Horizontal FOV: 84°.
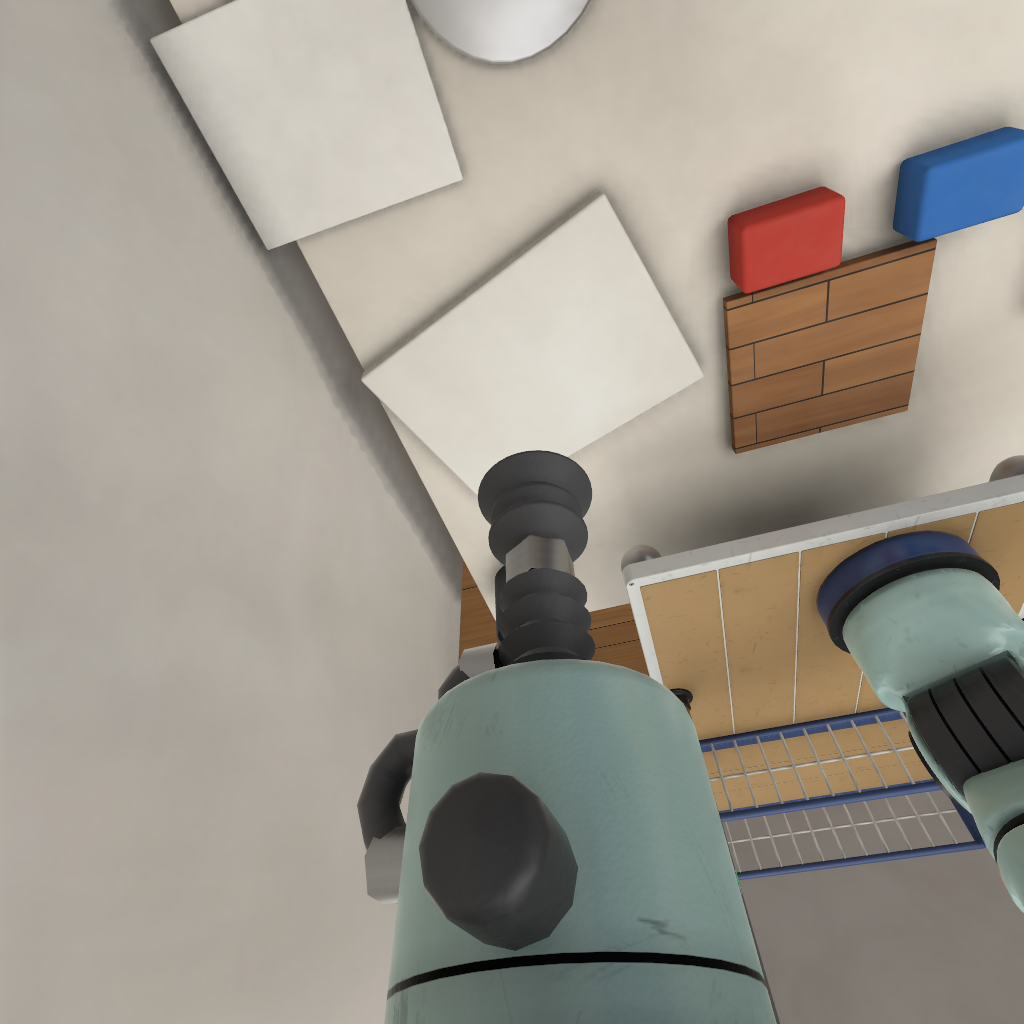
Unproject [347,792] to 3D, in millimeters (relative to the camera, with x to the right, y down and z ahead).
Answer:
(-149, 254, 517)

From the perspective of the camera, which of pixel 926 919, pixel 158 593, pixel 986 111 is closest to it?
pixel 158 593

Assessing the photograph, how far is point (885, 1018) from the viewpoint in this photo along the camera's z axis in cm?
245.5

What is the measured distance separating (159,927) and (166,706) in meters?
0.116

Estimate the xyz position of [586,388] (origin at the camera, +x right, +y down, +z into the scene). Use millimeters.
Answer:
(92, -152, 704)

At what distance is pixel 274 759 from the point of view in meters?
0.434

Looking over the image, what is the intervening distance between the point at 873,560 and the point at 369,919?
60.2 cm

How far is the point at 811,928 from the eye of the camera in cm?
273.9

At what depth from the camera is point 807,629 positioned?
2.333 ft

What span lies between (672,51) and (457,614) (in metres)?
0.772

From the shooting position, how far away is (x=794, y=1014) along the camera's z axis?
2.546 m

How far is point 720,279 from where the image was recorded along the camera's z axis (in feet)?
2.112

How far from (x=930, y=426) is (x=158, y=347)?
911mm

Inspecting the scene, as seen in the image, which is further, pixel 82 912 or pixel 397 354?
pixel 397 354

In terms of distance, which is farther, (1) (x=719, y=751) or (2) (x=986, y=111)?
(1) (x=719, y=751)

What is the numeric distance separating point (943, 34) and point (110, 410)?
0.750m

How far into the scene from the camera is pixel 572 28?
0.498 m

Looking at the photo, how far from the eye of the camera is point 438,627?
0.854 m

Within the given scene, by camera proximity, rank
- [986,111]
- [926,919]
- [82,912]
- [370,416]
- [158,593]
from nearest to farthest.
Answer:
1. [82,912]
2. [158,593]
3. [986,111]
4. [370,416]
5. [926,919]

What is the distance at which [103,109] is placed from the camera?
42.8 cm

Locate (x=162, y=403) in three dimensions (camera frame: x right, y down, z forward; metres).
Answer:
(-0.252, -0.078, 0.412)

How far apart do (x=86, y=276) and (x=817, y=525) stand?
68.1 centimetres

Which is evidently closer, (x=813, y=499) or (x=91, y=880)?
(x=91, y=880)
